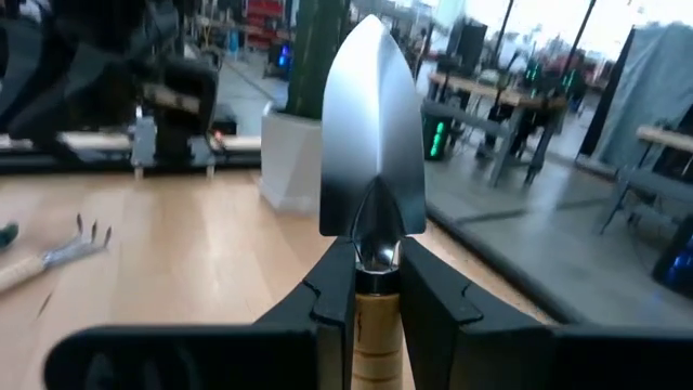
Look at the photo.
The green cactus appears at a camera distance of 17.5 inches.
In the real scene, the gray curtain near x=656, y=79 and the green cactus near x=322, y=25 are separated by 181.1 inches, point to point.
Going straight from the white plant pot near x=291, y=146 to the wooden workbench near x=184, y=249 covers 7.3 inches.
